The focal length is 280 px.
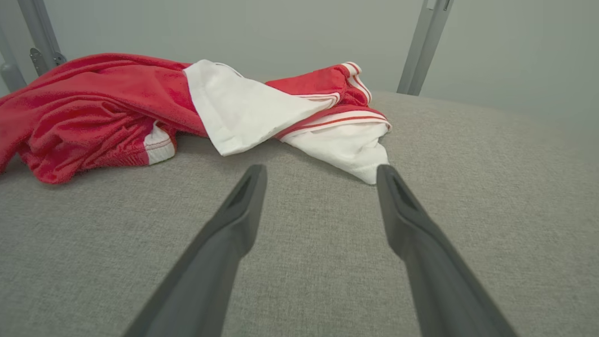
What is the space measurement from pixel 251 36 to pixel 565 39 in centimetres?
79.1

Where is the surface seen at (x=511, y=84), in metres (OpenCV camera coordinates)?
(0.587, -0.233, 0.719)

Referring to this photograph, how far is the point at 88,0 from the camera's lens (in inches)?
24.79

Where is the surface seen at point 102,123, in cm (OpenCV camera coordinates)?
(-15.5, -3.6, 22.1)

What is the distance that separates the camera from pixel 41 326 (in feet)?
0.489

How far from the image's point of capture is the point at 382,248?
19.8cm

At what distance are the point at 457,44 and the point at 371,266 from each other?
70.0 centimetres

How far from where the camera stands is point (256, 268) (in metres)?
0.182

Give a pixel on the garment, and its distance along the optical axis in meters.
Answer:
(121, 104), 0.222 meters

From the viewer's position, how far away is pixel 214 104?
0.813ft

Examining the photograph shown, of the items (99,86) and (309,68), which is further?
(309,68)

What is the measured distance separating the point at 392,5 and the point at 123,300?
0.713 m

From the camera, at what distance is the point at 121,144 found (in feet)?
0.741

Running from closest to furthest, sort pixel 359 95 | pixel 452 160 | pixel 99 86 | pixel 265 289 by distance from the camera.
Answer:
1. pixel 265 289
2. pixel 99 86
3. pixel 452 160
4. pixel 359 95

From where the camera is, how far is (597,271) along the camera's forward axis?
0.629 feet

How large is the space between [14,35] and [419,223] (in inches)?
37.96

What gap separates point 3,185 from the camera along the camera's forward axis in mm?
215

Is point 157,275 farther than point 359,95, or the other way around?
point 359,95
